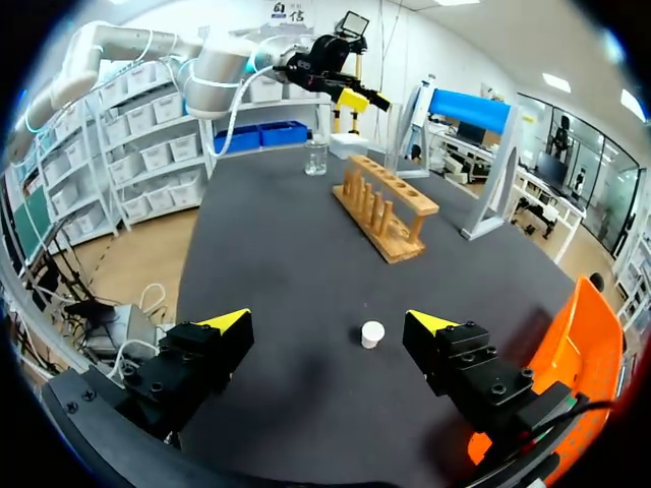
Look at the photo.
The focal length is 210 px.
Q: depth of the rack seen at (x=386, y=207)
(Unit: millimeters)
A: The rack seen at (x=386, y=207) has a depth from the camera of 289 millimeters.
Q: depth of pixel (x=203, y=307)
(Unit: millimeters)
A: Pixel (x=203, y=307) has a depth from the camera of 219 millimeters.
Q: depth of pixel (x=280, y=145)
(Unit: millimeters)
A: Pixel (x=280, y=145) has a depth from the camera of 1768 millimeters.
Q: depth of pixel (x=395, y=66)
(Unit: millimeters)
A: Pixel (x=395, y=66) has a depth from the camera of 2063 millimeters.
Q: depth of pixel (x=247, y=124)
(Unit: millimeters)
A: Pixel (x=247, y=124) has a depth from the camera of 2021 millimeters.
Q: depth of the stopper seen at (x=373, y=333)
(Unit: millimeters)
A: The stopper seen at (x=373, y=333) has a depth from the camera of 181 millimeters.
